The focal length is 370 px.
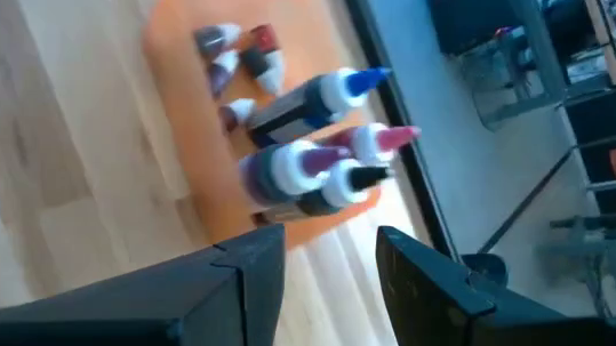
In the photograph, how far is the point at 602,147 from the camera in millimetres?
3731

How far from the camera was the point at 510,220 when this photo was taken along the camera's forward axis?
2737 mm

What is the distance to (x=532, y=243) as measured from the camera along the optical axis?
115.13 inches

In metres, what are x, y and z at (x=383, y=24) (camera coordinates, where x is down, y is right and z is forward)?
(-0.859, 0.435, 2.165)

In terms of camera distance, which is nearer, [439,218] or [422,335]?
[422,335]

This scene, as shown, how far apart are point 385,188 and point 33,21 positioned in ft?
1.072

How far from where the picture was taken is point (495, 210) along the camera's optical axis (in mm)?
2626

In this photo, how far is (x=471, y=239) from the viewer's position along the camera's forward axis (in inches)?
90.91

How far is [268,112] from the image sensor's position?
27.5 centimetres

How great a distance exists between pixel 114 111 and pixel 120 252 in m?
0.088

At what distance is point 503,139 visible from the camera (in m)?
3.026

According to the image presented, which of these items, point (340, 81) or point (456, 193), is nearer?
point (340, 81)

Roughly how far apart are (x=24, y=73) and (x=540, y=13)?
2730mm

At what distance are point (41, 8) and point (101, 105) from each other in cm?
6.4

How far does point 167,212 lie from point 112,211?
33 mm

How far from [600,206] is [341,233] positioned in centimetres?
460.5

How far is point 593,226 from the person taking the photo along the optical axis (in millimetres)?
3373

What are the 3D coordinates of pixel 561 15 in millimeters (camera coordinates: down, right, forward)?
(-969, 1557, 2306)

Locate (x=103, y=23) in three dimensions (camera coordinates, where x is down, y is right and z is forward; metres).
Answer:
(-0.097, -0.133, 0.238)

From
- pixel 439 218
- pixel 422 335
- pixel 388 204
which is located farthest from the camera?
pixel 439 218

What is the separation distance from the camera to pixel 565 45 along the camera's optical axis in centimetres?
232.7

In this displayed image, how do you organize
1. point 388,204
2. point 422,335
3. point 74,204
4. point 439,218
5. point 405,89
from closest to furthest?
point 422,335 < point 74,204 < point 388,204 < point 439,218 < point 405,89

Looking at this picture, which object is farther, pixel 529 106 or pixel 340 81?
pixel 529 106
